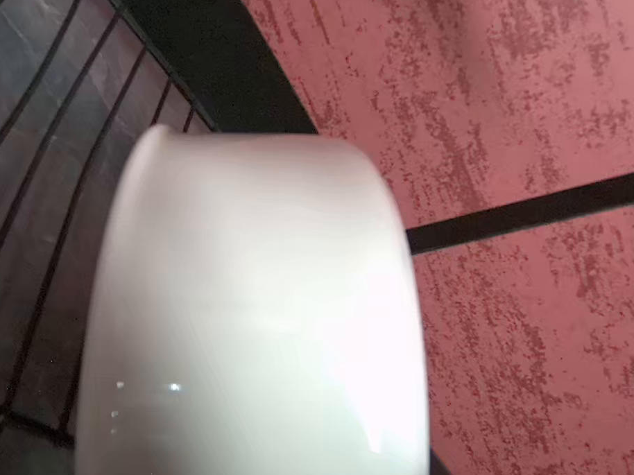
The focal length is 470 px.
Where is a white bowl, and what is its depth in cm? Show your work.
Location: (254, 407)
Edge pixels: (82, 372), (424, 372)
Size in pixels = 424 − 82 = 342 px
Real size ≈ 5.3 cm
Distance from the camera = focal length × real size ÷ size in pixels = 470 × 5.3 ÷ 342 = 7.3 cm
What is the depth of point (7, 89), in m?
0.17
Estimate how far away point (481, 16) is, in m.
0.30
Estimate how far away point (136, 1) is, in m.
0.20
